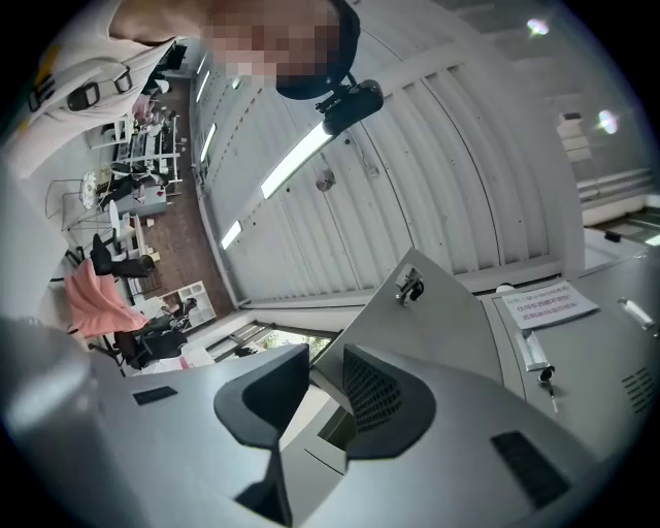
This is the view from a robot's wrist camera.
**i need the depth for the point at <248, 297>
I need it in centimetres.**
approx. 381.7 centimetres

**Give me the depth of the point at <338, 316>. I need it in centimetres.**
approx. 169.4 centimetres

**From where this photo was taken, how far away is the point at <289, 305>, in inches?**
approx. 94.2 inches

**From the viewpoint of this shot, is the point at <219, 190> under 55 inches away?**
no

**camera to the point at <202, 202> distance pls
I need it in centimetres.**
approx. 338.2 centimetres

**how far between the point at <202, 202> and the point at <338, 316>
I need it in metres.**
approx. 4.540 metres

